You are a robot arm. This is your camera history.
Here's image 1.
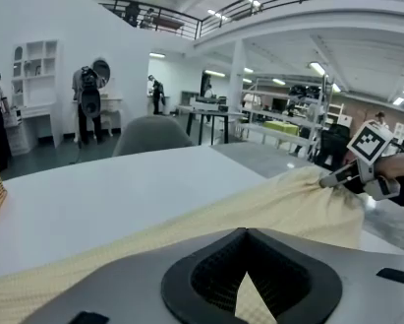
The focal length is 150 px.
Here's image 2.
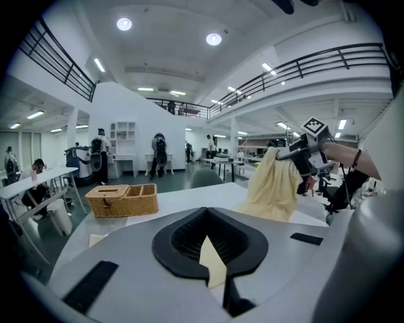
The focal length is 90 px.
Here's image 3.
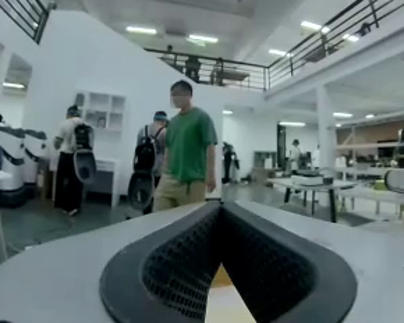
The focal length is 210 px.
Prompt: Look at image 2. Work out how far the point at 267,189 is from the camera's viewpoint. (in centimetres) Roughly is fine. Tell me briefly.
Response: Somewhere near 28 centimeters.

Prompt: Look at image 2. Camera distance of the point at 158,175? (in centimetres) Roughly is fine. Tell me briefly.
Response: About 321 centimeters from the camera.

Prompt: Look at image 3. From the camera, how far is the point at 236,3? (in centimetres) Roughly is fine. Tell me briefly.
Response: Close to 558 centimeters.

